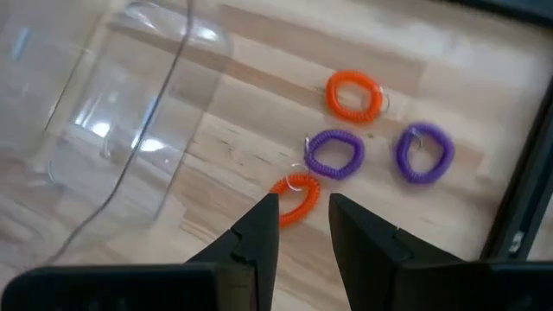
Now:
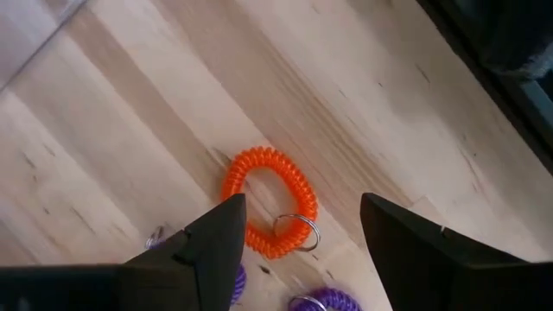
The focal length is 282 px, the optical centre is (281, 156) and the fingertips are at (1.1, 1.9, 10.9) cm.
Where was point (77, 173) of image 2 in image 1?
[252, 136]
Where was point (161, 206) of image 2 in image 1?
[299, 129]
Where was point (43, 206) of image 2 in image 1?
[238, 162]
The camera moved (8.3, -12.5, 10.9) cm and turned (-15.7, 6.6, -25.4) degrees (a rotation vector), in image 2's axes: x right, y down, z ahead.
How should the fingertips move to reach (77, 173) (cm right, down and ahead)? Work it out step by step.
Match in image 1: (252, 136)
Lens distortion: small
With the camera's turn undone = (252, 136) rotated by (15.7, -6.6, 25.4) degrees = (247, 37)
Disparity in x = 247 − 77 = 170 px
Pixels from centre = 247 − 281 = -34 px
Depth = (focal length × move right − pixels from centre × move ahead) / disparity = (282 × 8.3 − (-34) × 10.9) / 170 = (2340.6 − (-370.6)) / 170 = 2711.2 / 170 = 15.9 cm
Right of the camera ≈ -11.7 cm
Down from the camera ≈ 0.9 cm
Offset = (right, down, depth) − fingertips = (-11.7, 0.9, 15.9) − (1.1, 1.9, 10.9) = (-12.8, -1.0, 5.0) cm
Between the fingers? no
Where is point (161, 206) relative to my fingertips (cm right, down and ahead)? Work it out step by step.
Match in image 1: (299, 129)
Lens distortion: small
With the camera's turn undone = (299, 129) rotated by (15.7, -6.6, 25.4) degrees = (296, 54)
Disparity in y = 54 − 206 = -152 px
Pixels from centre = 54 − 156 = -102 px
Depth = (focal length × move down − pixels from centre × move ahead) / disparity = (282 × (-12.5) − (-102) × 10.9) / (-152) = (-3525 − (-1111.8)) / (-152) = -2413.2 / (-152) = 15.9 cm
Right of the camera = (x − centre x) × depth / focal length = (161 − 281) × 15.9 / 282 = -6.8 cm
Down from the camera = (y − centre y) × depth / focal length = (206 − 156) × 15.9 / 282 = 2.8 cm
Offset = (right, down, depth) − fingertips = (-6.8, 2.8, 15.9) − (1.1, 1.9, 10.9) = (-7.9, 0.9, 5.0) cm
Between the fingers? no
